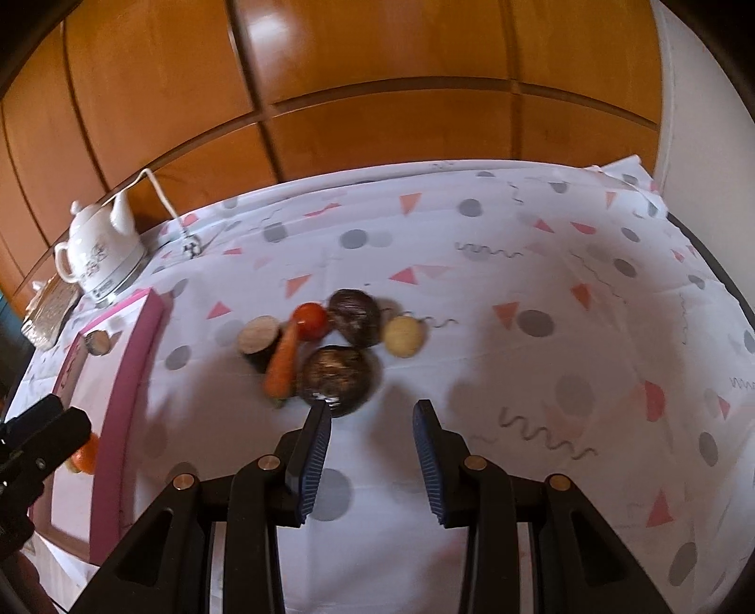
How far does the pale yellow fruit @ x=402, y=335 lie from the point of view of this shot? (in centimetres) 18.7
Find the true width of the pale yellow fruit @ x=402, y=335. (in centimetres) 2.9
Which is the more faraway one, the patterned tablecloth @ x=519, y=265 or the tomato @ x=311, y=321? patterned tablecloth
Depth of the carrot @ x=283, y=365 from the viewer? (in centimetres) 18.0
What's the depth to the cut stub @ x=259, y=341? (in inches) 7.6
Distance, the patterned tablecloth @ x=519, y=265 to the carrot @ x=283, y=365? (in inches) 8.7
